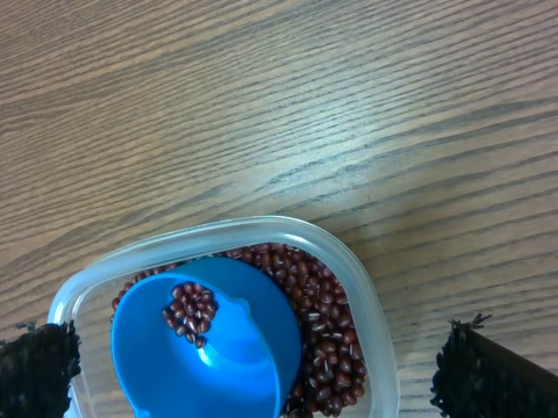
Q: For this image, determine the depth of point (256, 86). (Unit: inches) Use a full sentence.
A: Along the camera's viewing axis, point (256, 86) is 8.7 inches out.
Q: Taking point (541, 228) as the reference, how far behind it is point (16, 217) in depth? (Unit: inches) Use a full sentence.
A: Relative to point (541, 228), point (16, 217) is further back by 2.8 inches.
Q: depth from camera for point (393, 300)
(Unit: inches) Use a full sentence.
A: From the lens, point (393, 300) is about 8.4 inches away.
